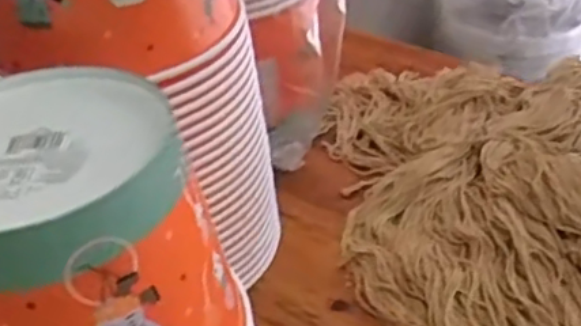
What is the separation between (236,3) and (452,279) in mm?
226

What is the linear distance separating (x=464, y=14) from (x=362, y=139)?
870 millimetres

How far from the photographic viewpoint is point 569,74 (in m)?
0.66

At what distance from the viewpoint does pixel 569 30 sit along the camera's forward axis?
1.49 meters

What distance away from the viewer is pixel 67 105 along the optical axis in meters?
0.39

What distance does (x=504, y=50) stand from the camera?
4.949 feet

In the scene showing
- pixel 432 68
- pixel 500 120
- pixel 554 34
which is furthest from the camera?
pixel 554 34

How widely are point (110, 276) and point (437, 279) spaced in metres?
0.25

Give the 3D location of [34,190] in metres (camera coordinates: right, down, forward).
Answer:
(-0.109, 0.012, 0.340)

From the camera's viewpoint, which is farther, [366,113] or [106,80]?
[366,113]

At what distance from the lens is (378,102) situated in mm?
713

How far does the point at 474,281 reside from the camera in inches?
19.99

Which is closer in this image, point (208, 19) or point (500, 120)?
point (208, 19)

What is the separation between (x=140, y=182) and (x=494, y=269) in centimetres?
27.2

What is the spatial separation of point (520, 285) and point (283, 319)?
0.16 meters

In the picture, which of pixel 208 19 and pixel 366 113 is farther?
pixel 366 113

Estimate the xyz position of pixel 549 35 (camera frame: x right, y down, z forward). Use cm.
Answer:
(48.9, -24.0, 147.8)

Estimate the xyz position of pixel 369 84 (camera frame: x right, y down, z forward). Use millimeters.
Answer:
(74, -73, 736)

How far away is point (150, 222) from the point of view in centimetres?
33.8

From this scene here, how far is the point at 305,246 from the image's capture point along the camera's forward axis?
597 mm

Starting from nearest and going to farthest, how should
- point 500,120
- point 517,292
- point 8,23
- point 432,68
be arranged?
1. point 8,23
2. point 517,292
3. point 500,120
4. point 432,68

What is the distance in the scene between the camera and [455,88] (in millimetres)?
683

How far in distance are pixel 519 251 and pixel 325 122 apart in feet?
0.87
